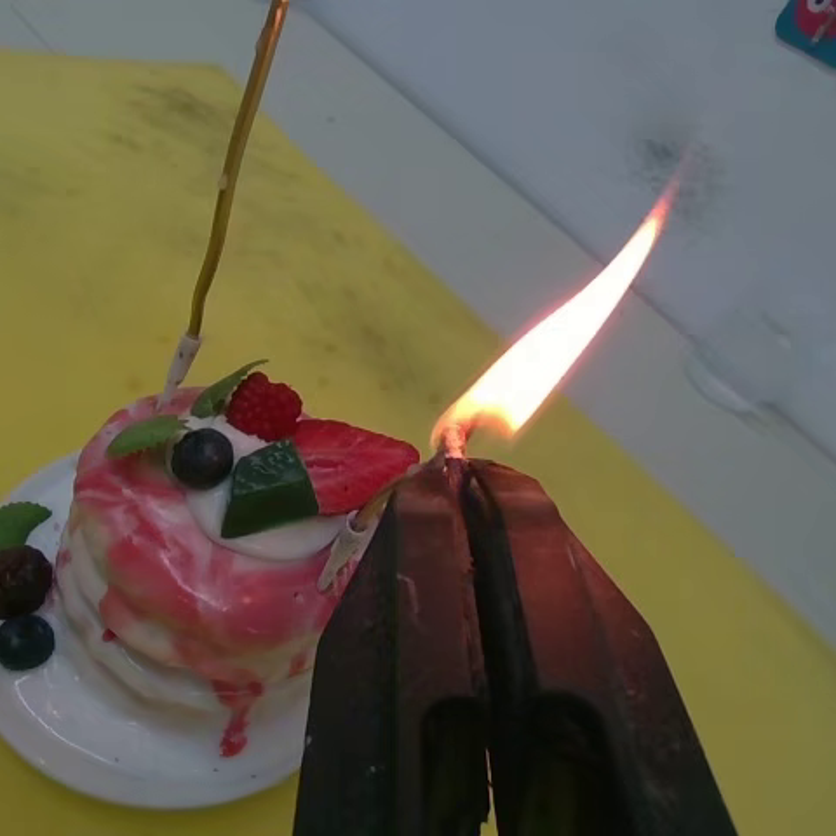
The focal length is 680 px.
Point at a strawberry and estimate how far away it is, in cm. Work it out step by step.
Position in the image: (263, 408)
Opposite edges: (234, 393), (295, 424)
Apparent size = √((295 − 234)² + (424 − 393)²) = 68 px
True size ≈ 1.7 cm
Distance from the camera = focal length × true size / apparent size = 680 × 1.7 / 68 = 17.0 cm
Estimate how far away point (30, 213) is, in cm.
31.8
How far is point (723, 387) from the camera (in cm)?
54.9
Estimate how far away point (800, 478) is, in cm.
53.6
